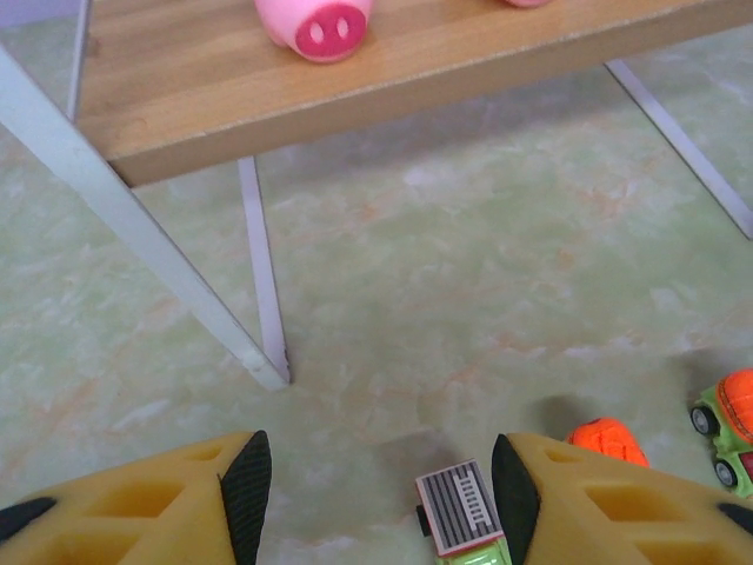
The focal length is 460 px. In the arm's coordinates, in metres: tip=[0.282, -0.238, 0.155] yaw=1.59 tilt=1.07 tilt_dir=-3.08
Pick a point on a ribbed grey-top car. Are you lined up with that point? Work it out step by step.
Ribbed grey-top car: at (461, 517)
Going straight down, the gripper lands at: (404, 507)
Offset right in the picture ≈ 0.023 m
Offset up in the picture ≈ -0.007 m
Picture right, in the arm's axes = (cos(yaw), sin(yaw)) = (cos(1.59), sin(1.59)) = (-0.019, 1.000)
Picture up, in the arm's axes = (-sin(yaw), cos(yaw)) = (-1.000, -0.019)
Move = offset right × picture right + offset up × picture up = 0.023 × (-0.019, 1.000) + (-0.007) × (-1.000, -0.019) = (0.007, 0.023) m
New position = tip + move = (0.282, -0.238) + (0.007, 0.023) = (0.289, -0.215) m
Length of the move = √(0.007² + 0.023²) = 0.024 m
Lined up (within 0.02 m)? 0.024 ≥ 0.02, so no
